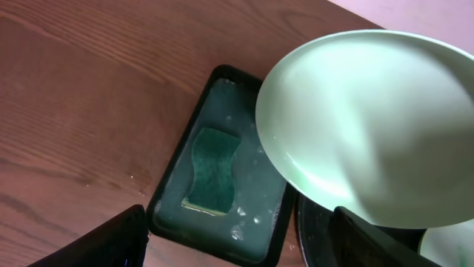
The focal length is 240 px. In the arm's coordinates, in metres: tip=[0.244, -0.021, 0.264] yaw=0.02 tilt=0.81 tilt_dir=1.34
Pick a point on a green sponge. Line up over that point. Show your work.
Green sponge: at (209, 197)
Going straight down, the gripper lands at: (189, 214)
Offset right in the image ≈ 0.026 m
Offset up in the image ≈ 0.023 m
Image right, in the arm's axes = (cos(yaw), sin(yaw)) = (cos(0.02), sin(0.02)) = (1.000, 0.020)
Image up, in the arm's axes = (-sin(yaw), cos(yaw)) = (-0.020, 1.000)
Move = offset right × image right + offset up × image up = 0.026 × (1.000, 0.020) + 0.023 × (-0.020, 1.000) = (0.026, 0.024) m
New position = tip + move = (0.244, -0.021) + (0.026, 0.024) = (0.270, 0.003) m
Length of the move = √(0.026² + 0.024²) = 0.035 m
Lined up already (within 0.02 m)? 0.035 ≥ 0.02, so no
